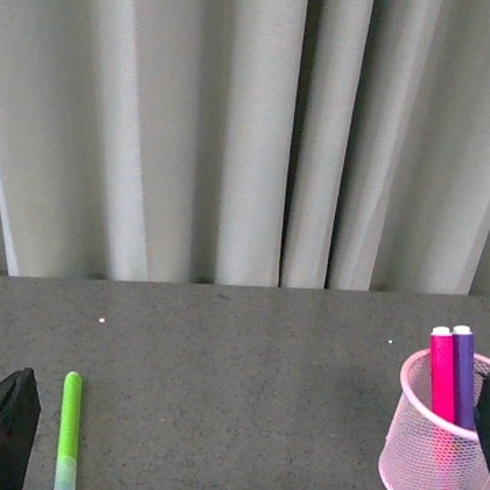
- In the wrist image, what vertical offset does the cup located at 433,462 have from the end effector's pointing axis? [millimetres] No need to be exact.
- down by 226 mm
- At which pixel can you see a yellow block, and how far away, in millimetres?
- can't see any yellow block
